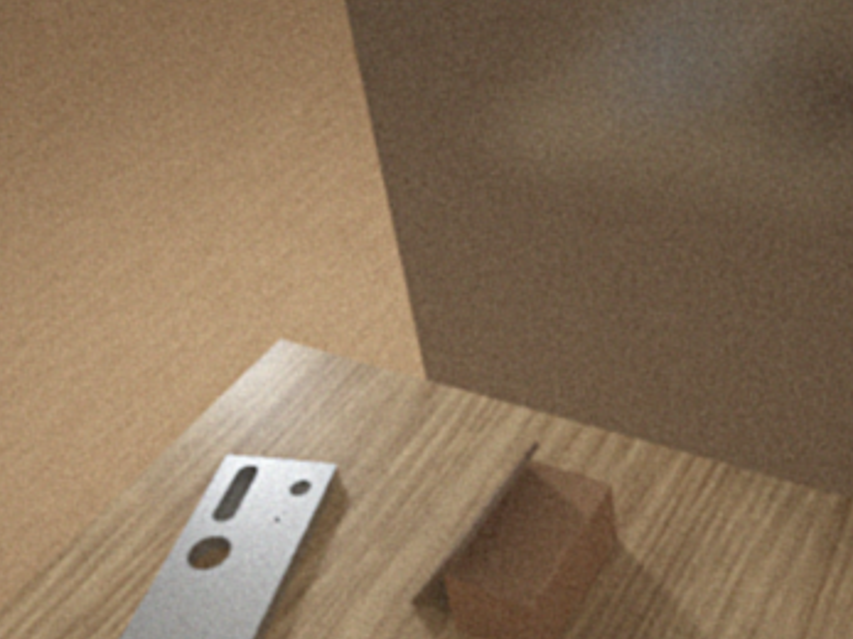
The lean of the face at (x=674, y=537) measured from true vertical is 90 degrees.
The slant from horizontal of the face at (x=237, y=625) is 0 degrees.
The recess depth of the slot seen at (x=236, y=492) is 1.4 centimeters.
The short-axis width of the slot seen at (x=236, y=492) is 2.3 centimeters.
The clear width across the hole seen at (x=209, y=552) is 4.0 centimeters.
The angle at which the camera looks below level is 36 degrees.
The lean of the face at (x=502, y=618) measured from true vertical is 0 degrees.
